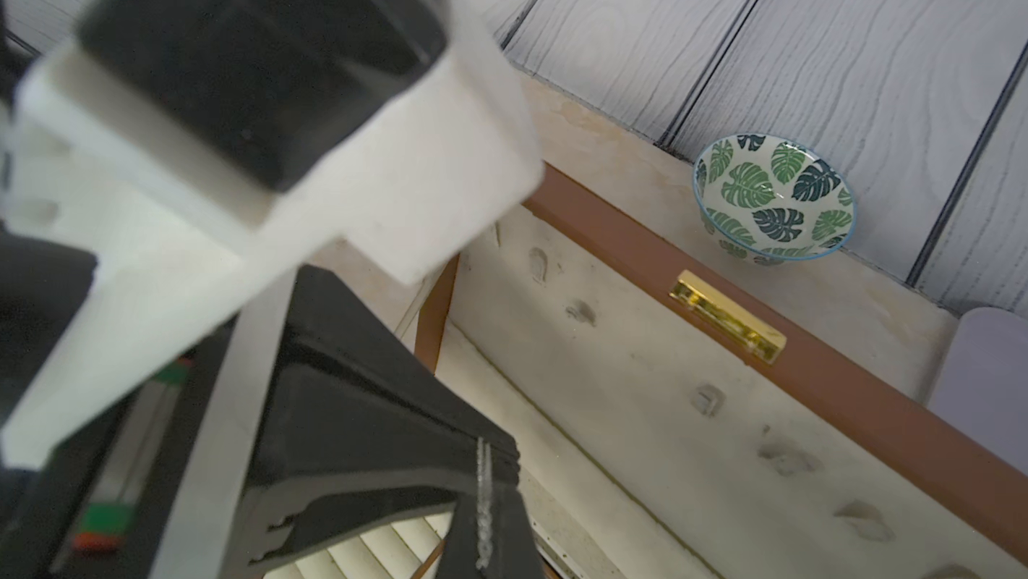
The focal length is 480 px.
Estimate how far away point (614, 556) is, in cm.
24.8
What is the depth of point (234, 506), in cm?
7.6
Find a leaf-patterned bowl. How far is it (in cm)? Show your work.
Position in the image: (777, 205)
Edges: (765, 135), (785, 261)
Size in pixels = sqrt((785 - 765)**2 + (261 - 135)**2) = 128 px
Real size ~ 10.1 cm
Depth = focal length * real size / size in pixels = 480 * 10.1 / 128 = 37.9 cm
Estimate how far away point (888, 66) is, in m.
0.350
